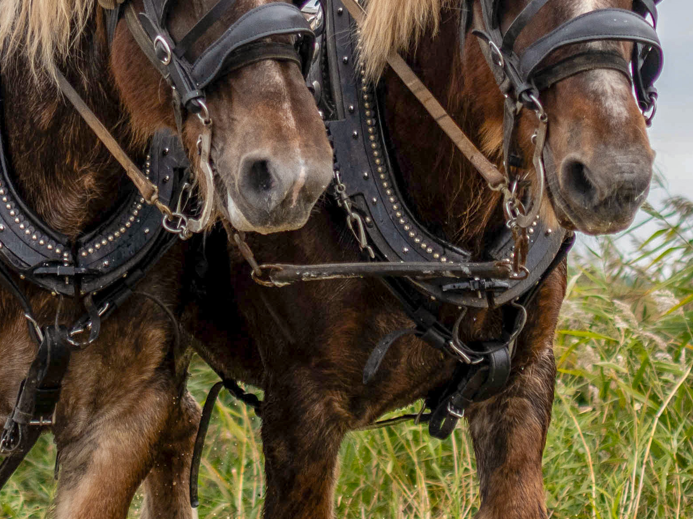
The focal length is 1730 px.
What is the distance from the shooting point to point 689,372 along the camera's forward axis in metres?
5.62

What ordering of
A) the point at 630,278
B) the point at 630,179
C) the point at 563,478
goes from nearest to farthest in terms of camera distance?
the point at 630,179, the point at 563,478, the point at 630,278

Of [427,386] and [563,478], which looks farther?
[563,478]

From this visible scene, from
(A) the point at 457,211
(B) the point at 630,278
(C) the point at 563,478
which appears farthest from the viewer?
(B) the point at 630,278

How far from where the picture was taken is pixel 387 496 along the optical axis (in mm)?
5897

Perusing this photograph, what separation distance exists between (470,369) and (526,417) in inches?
8.9

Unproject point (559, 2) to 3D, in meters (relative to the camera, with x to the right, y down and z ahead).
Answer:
(0.40, -0.49, 3.30)

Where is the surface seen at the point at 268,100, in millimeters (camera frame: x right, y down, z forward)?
(-142, -289, 3152)

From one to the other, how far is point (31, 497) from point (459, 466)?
233 centimetres

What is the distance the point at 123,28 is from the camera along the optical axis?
3.44 metres

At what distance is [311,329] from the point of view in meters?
3.83

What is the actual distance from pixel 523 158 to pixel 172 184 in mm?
703

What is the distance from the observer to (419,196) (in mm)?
3778

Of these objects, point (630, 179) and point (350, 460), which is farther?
point (350, 460)

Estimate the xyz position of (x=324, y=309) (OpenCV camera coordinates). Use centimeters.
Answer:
(-5, 11, 382)

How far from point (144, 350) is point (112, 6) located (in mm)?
741

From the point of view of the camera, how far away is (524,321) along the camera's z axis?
3846mm

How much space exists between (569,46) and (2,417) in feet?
4.87

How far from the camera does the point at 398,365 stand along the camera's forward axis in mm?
3822

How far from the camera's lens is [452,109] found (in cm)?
366

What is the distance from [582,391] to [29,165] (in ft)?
9.75

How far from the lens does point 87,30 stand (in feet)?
11.7

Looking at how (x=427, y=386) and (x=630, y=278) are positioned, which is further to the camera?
(x=630, y=278)
